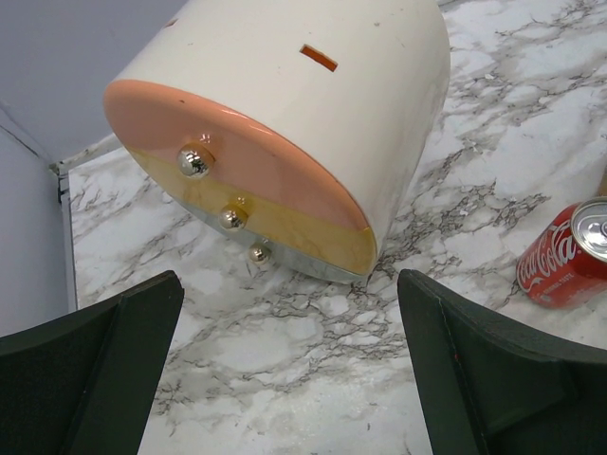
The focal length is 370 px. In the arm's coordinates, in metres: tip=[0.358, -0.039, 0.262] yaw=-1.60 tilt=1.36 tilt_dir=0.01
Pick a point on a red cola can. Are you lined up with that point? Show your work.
Red cola can: pixel (561, 270)
Going straight down, the gripper lands at: (345, 366)
Error right in the picture ≈ 0.179 m
Error up in the picture ≈ 0.052 m
Picture right, in the arm's axes = (cos(yaw), sin(yaw)) = (cos(-1.60), sin(-1.60)) = (-0.029, -1.000)
Picture up, in the arm's axes = (-sin(yaw), cos(yaw)) = (1.000, -0.029)
Move = error right × picture right + error up × picture up = 0.179 × (-0.029, -1.000) + 0.052 × (1.000, -0.029) = (0.047, -0.181) m
Goal = tip + move = (0.358, -0.039) + (0.047, -0.181) = (0.405, -0.220) m
Length of the move = √(0.047² + (-0.181)²) = 0.187 m
Lined up (within 0.02 m)? 0.187 ≥ 0.02, so no
